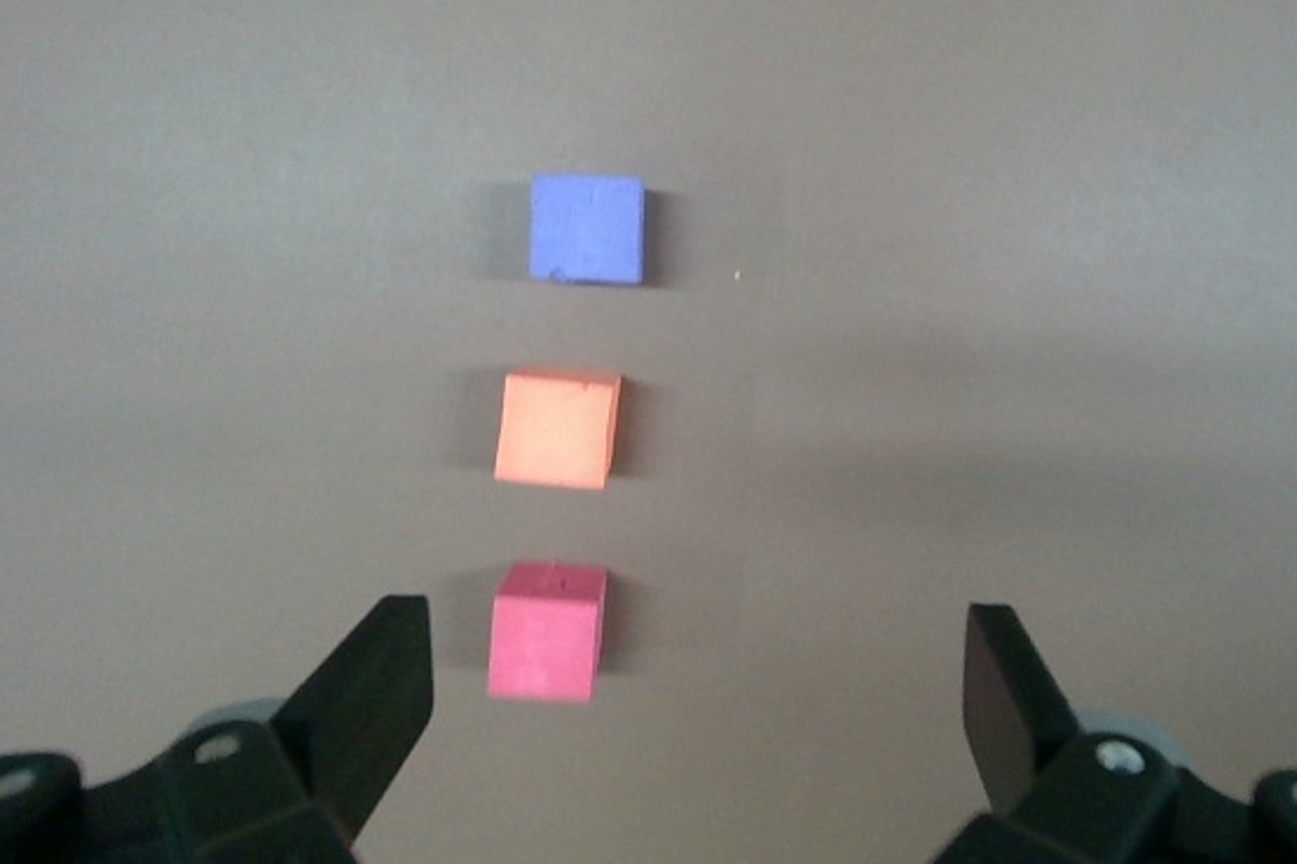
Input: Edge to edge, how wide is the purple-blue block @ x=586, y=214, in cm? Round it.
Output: 6 centimetres.
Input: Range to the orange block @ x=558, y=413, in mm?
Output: 515 millimetres.
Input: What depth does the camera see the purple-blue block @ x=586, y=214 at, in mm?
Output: 508 millimetres.
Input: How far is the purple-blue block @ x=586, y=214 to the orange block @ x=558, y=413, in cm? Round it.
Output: 11 centimetres.
